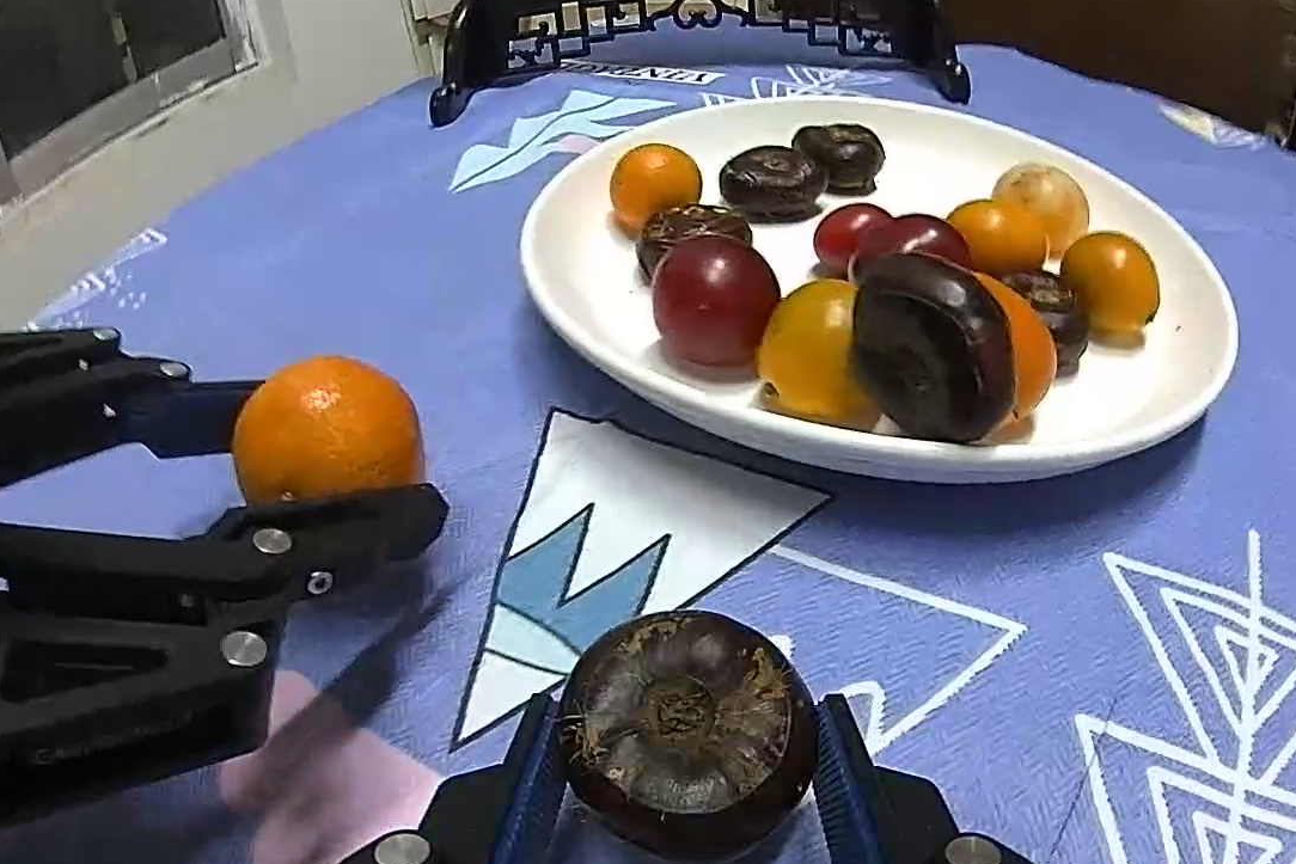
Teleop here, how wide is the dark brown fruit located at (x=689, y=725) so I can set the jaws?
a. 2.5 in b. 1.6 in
b.
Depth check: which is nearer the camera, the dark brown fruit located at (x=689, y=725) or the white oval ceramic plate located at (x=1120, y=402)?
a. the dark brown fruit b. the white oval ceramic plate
a.
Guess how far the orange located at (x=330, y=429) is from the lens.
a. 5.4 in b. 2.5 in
a.
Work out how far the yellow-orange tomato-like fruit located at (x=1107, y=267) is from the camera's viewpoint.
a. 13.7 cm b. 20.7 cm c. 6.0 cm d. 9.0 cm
b.
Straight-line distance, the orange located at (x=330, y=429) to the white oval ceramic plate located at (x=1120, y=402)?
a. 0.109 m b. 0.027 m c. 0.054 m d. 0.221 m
d.
